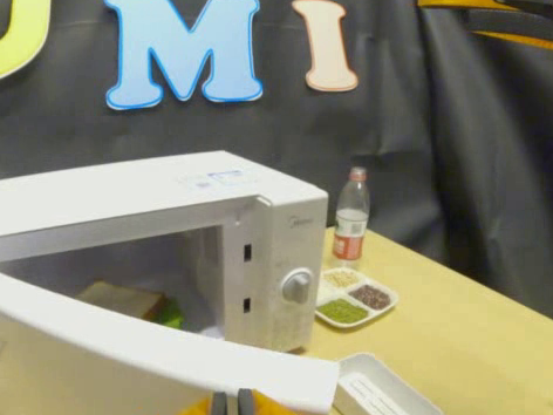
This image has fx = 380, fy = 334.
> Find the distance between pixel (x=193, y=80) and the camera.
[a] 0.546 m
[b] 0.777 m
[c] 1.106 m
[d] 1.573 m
b
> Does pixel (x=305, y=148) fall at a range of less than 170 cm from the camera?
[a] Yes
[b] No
a
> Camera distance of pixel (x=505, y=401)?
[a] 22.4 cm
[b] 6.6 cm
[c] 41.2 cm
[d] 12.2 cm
c
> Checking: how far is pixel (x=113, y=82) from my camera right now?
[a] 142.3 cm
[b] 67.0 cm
b
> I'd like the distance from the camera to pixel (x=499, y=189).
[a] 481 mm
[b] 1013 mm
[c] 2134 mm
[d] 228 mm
b
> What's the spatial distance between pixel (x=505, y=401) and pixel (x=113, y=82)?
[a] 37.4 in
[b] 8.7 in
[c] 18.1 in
a
